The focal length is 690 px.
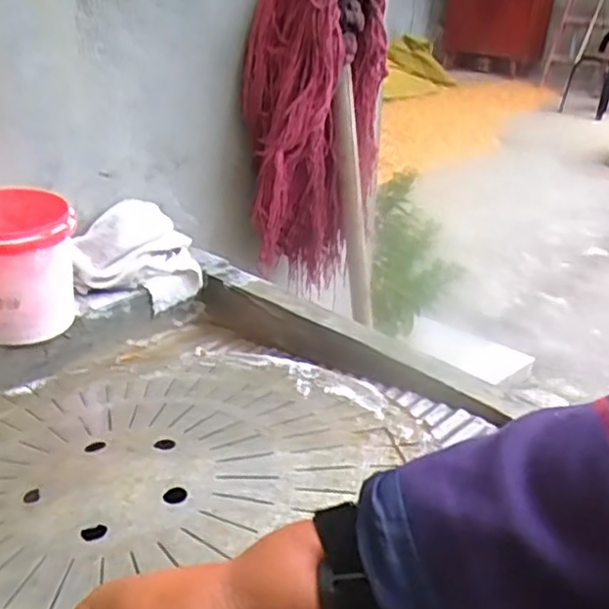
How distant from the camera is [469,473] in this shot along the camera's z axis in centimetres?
29.4

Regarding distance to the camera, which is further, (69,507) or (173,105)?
(173,105)

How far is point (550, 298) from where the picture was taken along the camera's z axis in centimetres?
270.6

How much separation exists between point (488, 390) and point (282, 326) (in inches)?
10.26

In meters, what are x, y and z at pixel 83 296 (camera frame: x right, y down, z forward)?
(-0.259, -0.008, 0.801)

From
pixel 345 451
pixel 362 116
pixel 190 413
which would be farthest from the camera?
pixel 362 116

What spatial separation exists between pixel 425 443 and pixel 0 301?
1.438ft

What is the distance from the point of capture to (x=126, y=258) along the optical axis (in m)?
0.825

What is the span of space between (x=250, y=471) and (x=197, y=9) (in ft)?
2.123

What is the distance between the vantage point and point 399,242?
1.876 meters

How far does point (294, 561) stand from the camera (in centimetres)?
29.3

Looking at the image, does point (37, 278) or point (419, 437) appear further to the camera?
point (37, 278)

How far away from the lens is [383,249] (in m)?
1.875

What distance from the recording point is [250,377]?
67.7 centimetres

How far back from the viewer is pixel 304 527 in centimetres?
30.6

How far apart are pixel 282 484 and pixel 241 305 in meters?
0.370

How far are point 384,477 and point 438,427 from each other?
1.021 feet

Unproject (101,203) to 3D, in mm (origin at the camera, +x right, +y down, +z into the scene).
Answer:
(-261, -127, 893)

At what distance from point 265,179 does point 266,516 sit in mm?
614

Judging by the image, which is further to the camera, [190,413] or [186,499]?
[190,413]

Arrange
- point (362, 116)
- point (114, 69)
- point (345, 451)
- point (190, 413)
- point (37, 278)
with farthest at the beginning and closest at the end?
1. point (362, 116)
2. point (114, 69)
3. point (37, 278)
4. point (190, 413)
5. point (345, 451)

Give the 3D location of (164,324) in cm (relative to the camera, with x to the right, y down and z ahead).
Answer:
(-17.7, 2.6, 86.9)

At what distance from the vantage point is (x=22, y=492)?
1.649 feet
